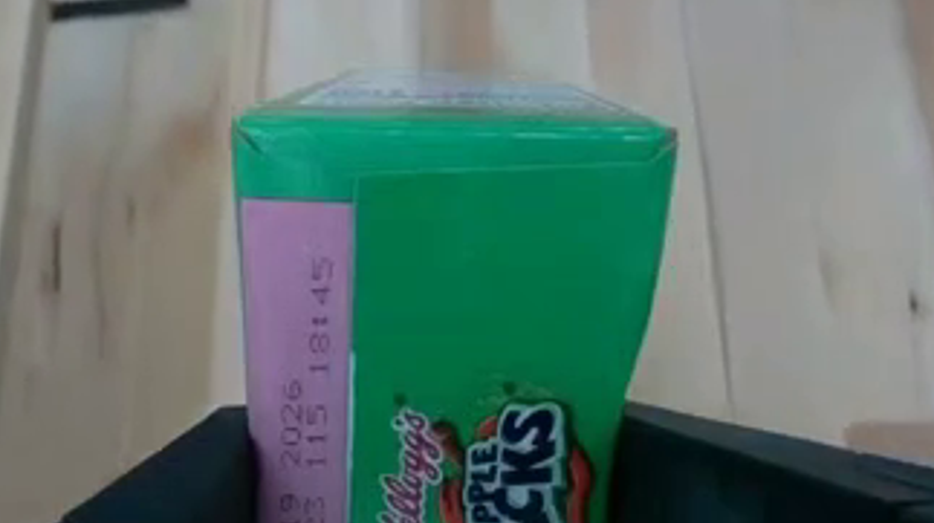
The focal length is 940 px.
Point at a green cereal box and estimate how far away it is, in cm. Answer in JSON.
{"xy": [455, 200], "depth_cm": 9.0}
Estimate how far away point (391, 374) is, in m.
0.094
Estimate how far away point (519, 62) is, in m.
0.447
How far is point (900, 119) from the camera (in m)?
0.408
